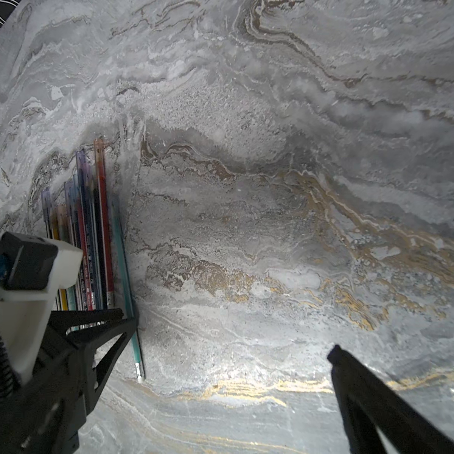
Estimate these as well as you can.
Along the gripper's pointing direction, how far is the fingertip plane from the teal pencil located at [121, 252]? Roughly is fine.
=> About 7 in
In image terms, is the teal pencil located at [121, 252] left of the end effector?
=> Yes
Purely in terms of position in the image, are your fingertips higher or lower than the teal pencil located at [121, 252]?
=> Lower
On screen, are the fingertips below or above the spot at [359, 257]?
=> Below
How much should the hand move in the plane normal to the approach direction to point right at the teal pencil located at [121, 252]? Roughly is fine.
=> 4 in left, 3 in down
